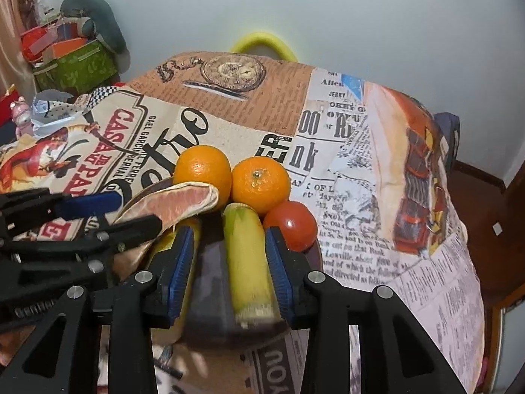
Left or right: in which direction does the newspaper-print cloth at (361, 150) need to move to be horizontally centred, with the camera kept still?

Left.

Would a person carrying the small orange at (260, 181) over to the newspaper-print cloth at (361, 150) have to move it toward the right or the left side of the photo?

Right.

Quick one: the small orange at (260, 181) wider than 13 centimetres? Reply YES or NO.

NO.

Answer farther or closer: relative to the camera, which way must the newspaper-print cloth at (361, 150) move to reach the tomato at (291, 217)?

Closer.

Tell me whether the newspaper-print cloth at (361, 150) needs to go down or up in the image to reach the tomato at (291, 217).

Down.

